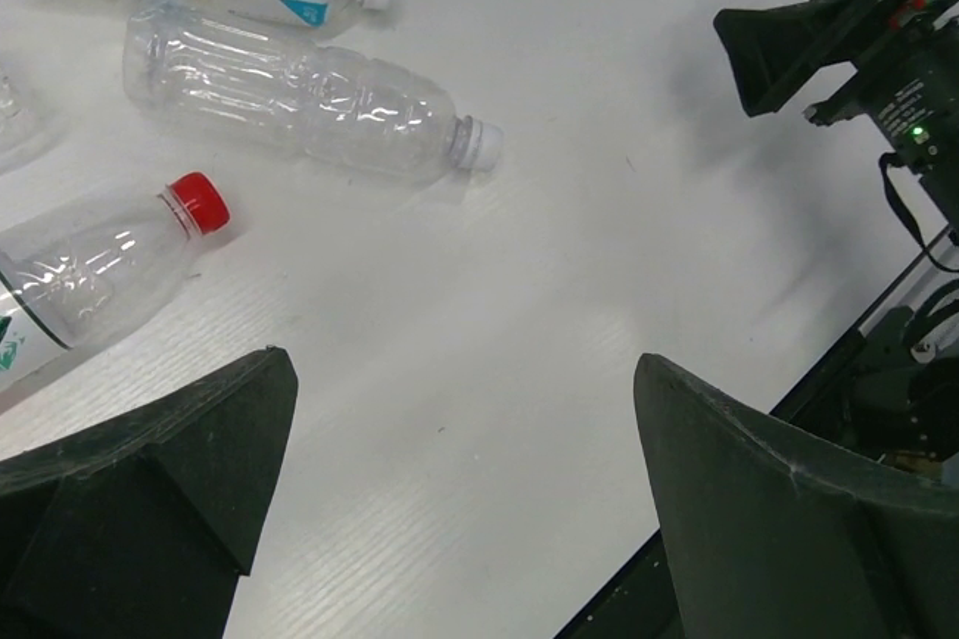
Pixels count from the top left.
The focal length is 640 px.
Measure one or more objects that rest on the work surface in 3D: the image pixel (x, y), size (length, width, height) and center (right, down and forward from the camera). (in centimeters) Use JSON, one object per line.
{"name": "clear plastic bottle", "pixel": [283, 92], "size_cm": [20.5, 5.9, 6.1], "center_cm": [-9.0, -12.0, 37.0]}

